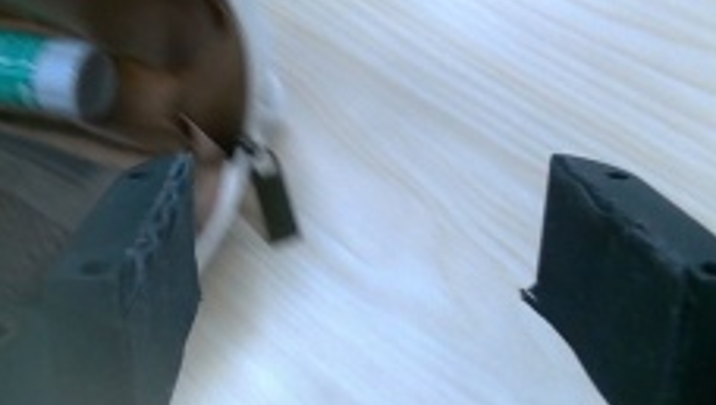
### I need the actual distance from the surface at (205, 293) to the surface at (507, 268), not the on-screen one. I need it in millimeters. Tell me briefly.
Around 87 mm, point to point.

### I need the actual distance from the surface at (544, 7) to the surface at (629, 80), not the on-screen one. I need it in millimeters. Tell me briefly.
Around 45 mm, point to point.

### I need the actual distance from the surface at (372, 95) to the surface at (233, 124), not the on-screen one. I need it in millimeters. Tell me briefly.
Around 68 mm, point to point.

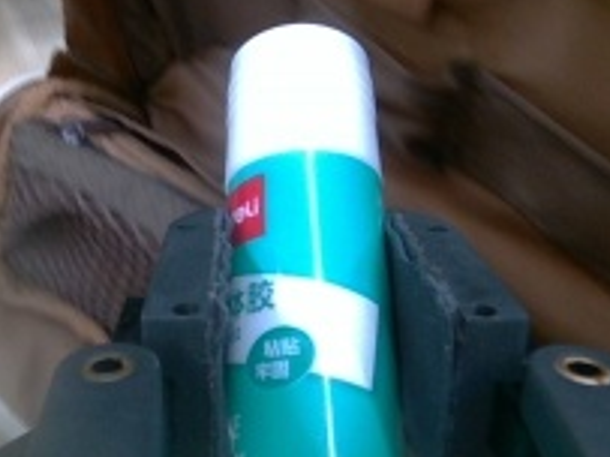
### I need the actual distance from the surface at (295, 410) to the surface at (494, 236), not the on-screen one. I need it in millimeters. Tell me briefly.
Around 99 mm, point to point.

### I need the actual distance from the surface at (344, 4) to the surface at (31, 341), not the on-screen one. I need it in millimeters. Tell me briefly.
Around 111 mm, point to point.

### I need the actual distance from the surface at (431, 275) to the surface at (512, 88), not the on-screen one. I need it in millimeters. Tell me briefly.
Around 61 mm, point to point.

